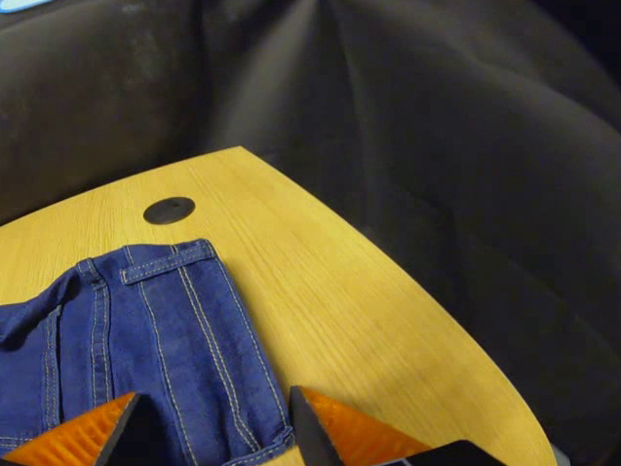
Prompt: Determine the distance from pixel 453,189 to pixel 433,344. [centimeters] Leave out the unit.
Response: 46.5

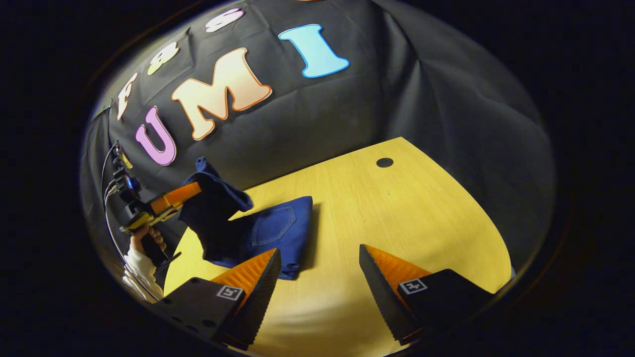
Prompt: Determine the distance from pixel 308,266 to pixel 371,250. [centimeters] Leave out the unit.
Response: 23.0

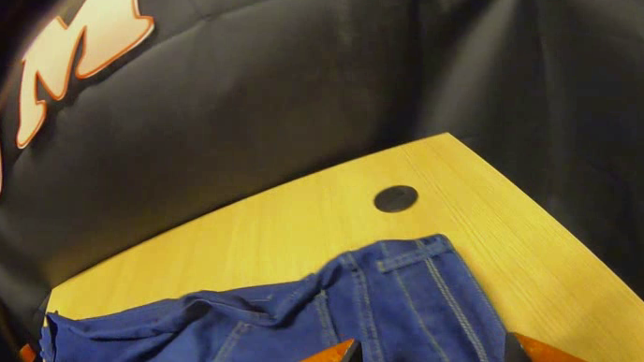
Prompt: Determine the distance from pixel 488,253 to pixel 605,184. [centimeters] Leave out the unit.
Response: 48.6

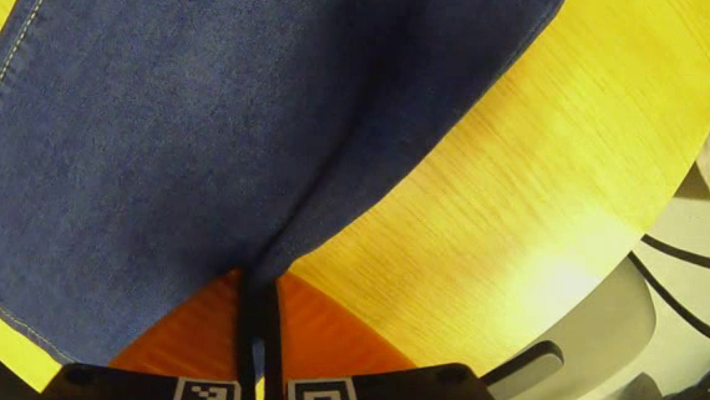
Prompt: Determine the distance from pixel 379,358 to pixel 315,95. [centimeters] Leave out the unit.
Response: 8.6

